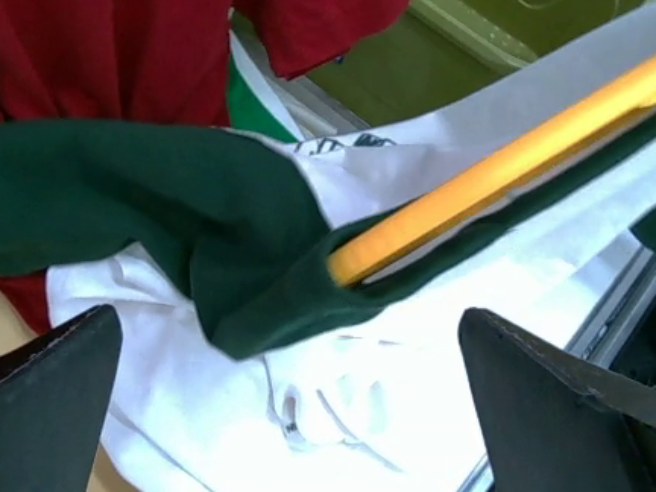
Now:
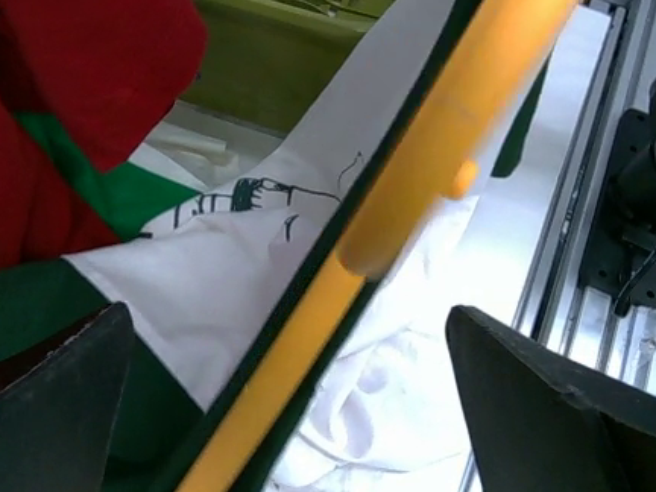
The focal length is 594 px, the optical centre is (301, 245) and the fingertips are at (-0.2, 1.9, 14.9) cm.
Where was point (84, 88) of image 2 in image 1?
out of view
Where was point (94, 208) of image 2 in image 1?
[230, 120]
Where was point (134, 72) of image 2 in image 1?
out of view
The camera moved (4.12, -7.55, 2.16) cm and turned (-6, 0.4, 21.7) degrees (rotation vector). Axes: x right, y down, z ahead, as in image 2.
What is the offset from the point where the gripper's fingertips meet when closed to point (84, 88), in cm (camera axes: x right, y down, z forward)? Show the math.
Match in image 1: out of view, so can't triangulate
Depth ≈ 24.1 cm
Right of the camera = (x - centre x) × depth / focal length = (84 - 301) × 24.1 / 594 = -8.8 cm
Down from the camera = (y - centre y) × depth / focal length = (88 - 245) × 24.1 / 594 = -6.4 cm
Offset = (right, down, depth) - fingertips = (-8.8, -6.4, 24.1) - (-0.2, 1.9, 14.9) = (-8.6, -8.3, 9.2) cm
Between the fingers? no
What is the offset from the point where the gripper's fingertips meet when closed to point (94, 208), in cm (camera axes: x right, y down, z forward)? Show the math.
Match in image 1: (230, 120)
Lens distortion: small
Corrected for the turn = (230, 120) rotated by (6, -0.4, -21.7) degrees = (170, 92)
Parallax in y = 92 - 208 = -116 px
Pixels from centre = 92 - 245 = -153 px
Depth = (focal length × move down - pixels from centre × move ahead) / parallax = (594 × (-7.55) - (-153) × 2.16) / (-116) = (-4484.7 - (-330.48)) / (-116) = -4154.22 / (-116) = 35.8 cm
Right of the camera = (x - centre x) × depth / focal length = (94 - 301) × 35.8 / 594 = -12.5 cm
Down from the camera = (y - centre y) × depth / focal length = (208 - 245) × 35.8 / 594 = -2.2 cm
Offset = (right, down, depth) - fingertips = (-12.5, -2.2, 35.8) - (-0.2, 1.9, 14.9) = (-12.3, -4.1, 20.9) cm
Between the fingers? no
